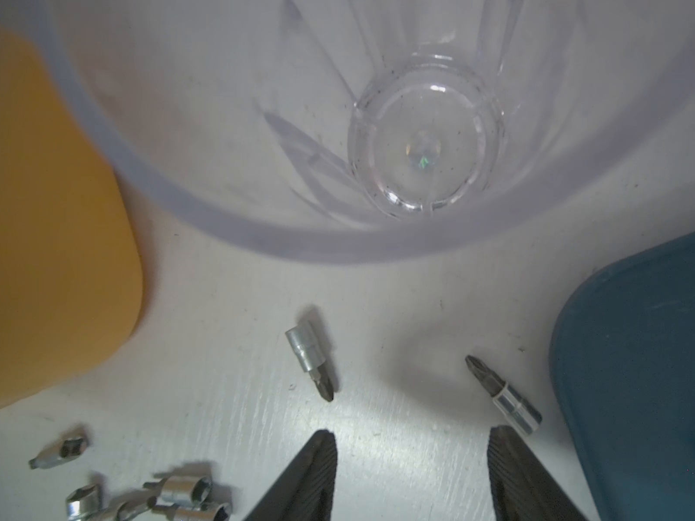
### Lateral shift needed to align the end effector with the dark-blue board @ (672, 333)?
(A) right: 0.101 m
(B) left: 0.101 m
(A) right: 0.101 m

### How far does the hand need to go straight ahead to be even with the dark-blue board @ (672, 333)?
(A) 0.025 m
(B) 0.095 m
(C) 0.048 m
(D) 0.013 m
(A) 0.025 m

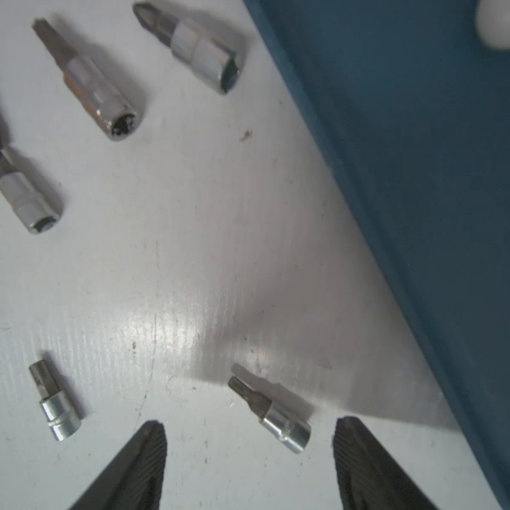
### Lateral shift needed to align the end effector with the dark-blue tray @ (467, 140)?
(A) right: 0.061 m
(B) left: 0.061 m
(A) right: 0.061 m

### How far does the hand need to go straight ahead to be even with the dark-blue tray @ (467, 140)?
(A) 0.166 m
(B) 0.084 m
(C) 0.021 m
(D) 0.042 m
(C) 0.021 m

